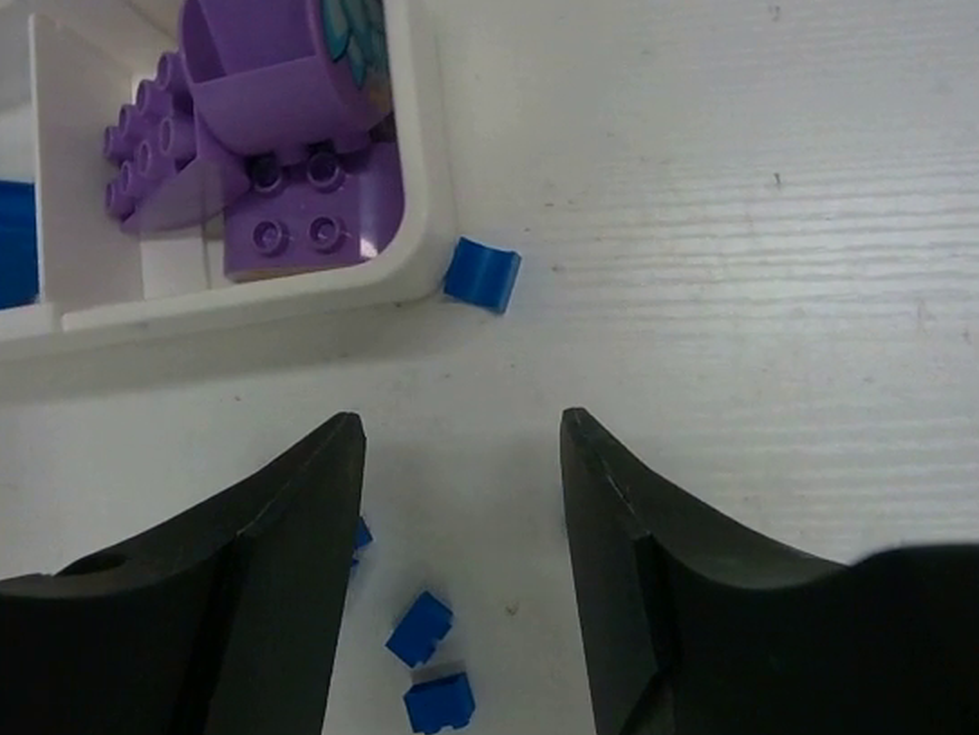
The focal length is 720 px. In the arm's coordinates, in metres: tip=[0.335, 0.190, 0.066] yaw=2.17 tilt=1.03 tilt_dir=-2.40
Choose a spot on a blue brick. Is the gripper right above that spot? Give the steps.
Blue brick: pixel (423, 627)
Going straight down, the gripper lands at: (505, 427)
Offset right in the picture ~ -0.022 m
Offset up in the picture ~ -0.052 m
Picture right, in the arm's axes = (cos(yaw), sin(yaw)) = (cos(2.17), sin(2.17)) = (-0.564, 0.826)
Picture up, in the arm's axes = (-sin(yaw), cos(yaw)) = (-0.826, -0.564)
Move = offset right * picture right + offset up * picture up = -0.022 * (-0.564, 0.826) + (-0.052) * (-0.826, -0.564) = (0.055, 0.011) m
Goal = tip + move = (0.335, 0.190) + (0.055, 0.011) = (0.390, 0.201) m
Distance to move = sqrt(0.055**2 + 0.011**2) = 0.056 m
Lined up (within 0.02 m)? 0.056 >= 0.02, so no
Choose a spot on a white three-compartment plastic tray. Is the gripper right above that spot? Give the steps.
White three-compartment plastic tray: pixel (38, 13)
Going straight down, the gripper lands at: (505, 427)
Offset right in the picture ~ -0.115 m
Offset up in the picture ~ 0.109 m
Picture right, in the arm's axes = (cos(yaw), sin(yaw)) = (cos(2.17), sin(2.17)) = (-0.564, 0.826)
Picture up, in the arm's axes = (-sin(yaw), cos(yaw)) = (-0.826, -0.564)
Move = offset right * picture right + offset up * picture up = -0.115 * (-0.564, 0.826) + 0.109 * (-0.826, -0.564) = (-0.025, -0.156) m
Goal = tip + move = (0.335, 0.190) + (-0.025, -0.156) = (0.310, 0.034) m
Distance to move = sqrt((-0.025)**2 + (-0.156)**2) = 0.158 m
Lined up (within 0.02 m)? 0.158 >= 0.02, so no
